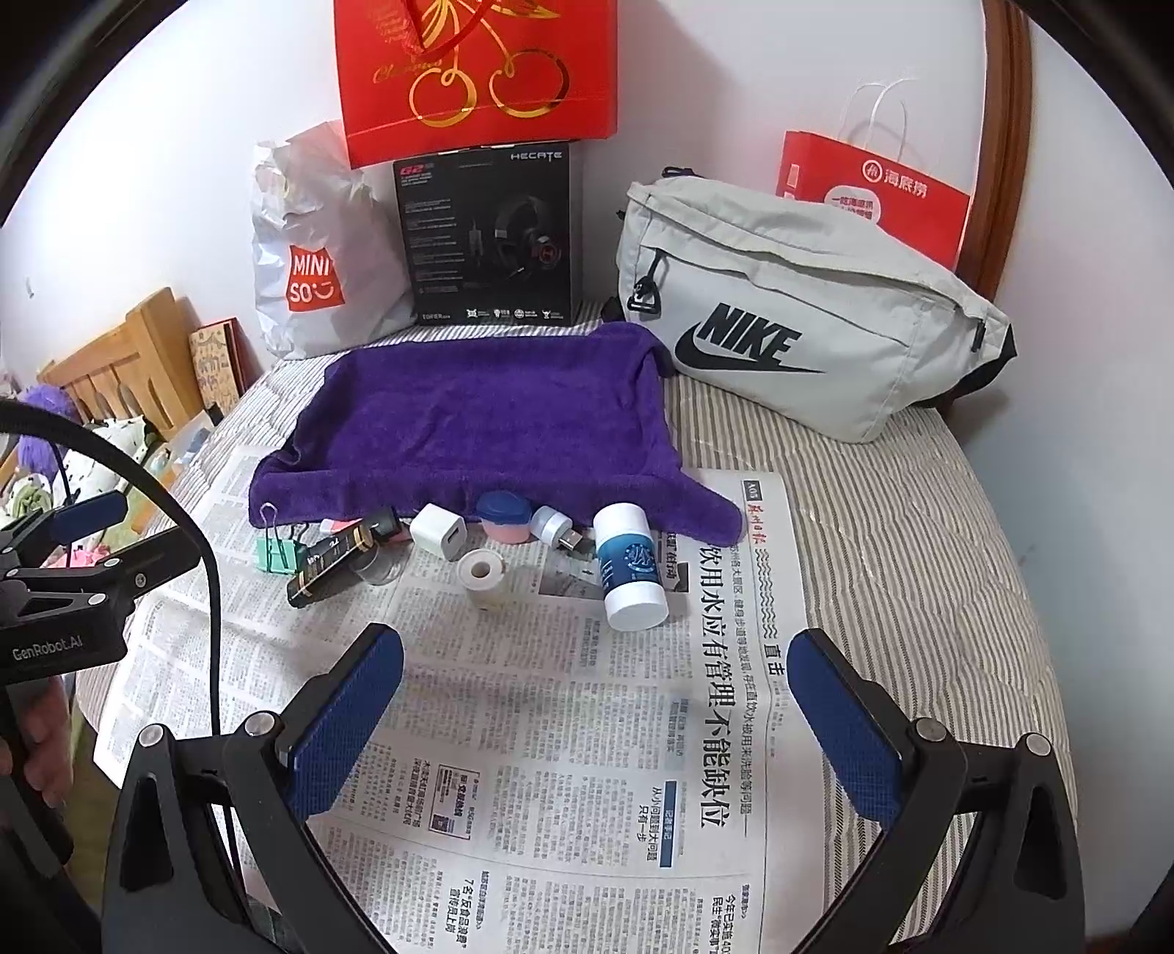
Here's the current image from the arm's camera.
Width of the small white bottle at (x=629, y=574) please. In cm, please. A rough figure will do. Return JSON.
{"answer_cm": 3}

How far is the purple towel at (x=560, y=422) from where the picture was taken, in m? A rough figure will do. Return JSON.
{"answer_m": 0.39}

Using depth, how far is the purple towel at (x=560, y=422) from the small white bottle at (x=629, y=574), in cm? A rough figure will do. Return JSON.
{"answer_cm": 19}

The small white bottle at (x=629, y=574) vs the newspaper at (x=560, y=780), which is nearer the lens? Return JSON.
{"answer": "newspaper"}

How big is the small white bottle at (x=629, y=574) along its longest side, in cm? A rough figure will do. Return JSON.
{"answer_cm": 8}

